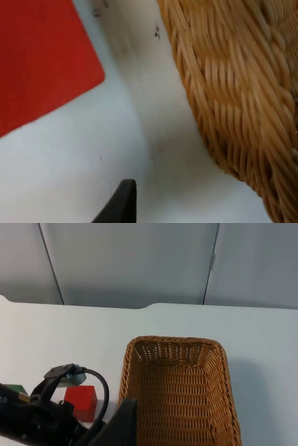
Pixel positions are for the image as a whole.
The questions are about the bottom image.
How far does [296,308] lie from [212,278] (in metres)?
0.26

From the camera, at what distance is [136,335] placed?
2.259 feet

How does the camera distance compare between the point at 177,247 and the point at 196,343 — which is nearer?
the point at 196,343

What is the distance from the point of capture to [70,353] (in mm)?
648

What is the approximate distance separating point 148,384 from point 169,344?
9.5 centimetres

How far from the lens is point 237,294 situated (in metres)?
0.77

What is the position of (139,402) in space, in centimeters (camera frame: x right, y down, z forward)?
(-1.7, 12.0, 56.0)

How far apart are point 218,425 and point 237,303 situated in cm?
40.5

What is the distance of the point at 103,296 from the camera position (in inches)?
31.89

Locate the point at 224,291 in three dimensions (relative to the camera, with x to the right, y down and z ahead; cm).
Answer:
(20.3, -13.7, 76.7)

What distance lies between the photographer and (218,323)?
0.72 m

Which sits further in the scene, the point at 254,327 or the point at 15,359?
the point at 254,327

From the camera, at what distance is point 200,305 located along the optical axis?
2.496ft

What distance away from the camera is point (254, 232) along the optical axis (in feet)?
2.08

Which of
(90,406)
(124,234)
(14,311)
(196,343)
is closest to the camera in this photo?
(90,406)

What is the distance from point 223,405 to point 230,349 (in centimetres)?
19.1

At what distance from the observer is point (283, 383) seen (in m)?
0.60

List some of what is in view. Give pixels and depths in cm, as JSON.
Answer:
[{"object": "grey wall", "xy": [139, 265], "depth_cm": 72.2}, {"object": "open basket", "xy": [179, 394], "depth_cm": 57.2}, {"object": "red cube", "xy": [79, 401], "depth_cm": 50.8}]
